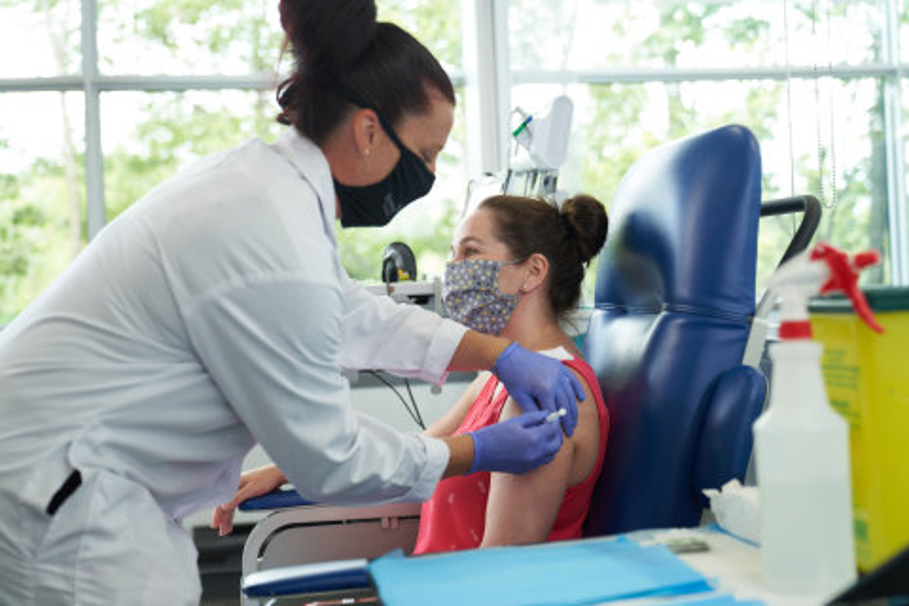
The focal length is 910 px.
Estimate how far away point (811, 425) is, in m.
0.72
